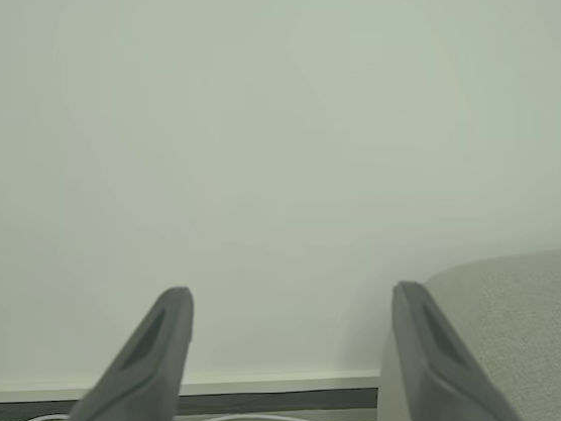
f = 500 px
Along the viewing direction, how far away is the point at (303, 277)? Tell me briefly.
About 65.2 centimeters from the camera.

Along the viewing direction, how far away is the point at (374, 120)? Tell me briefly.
About 55.8 centimeters from the camera.

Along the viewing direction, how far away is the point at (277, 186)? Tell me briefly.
About 59.5 centimeters from the camera.

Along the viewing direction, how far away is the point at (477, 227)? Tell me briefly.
About 61.5 centimeters from the camera.

